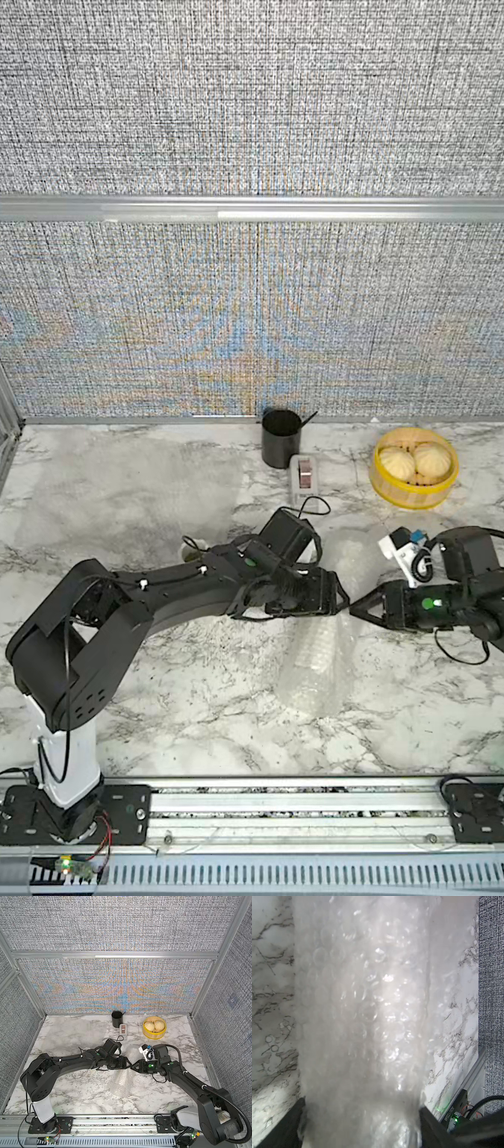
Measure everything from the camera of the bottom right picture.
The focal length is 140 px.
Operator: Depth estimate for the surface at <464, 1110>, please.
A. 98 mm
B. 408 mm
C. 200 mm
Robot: B
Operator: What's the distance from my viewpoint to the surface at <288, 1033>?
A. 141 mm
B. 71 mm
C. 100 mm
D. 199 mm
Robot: C
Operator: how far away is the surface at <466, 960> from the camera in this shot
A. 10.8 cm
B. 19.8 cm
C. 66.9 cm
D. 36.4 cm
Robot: D
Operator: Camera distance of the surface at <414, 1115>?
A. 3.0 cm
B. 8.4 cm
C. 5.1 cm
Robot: B
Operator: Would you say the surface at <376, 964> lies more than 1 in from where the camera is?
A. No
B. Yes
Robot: B
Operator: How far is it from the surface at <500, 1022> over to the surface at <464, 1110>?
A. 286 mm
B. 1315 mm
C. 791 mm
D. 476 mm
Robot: A
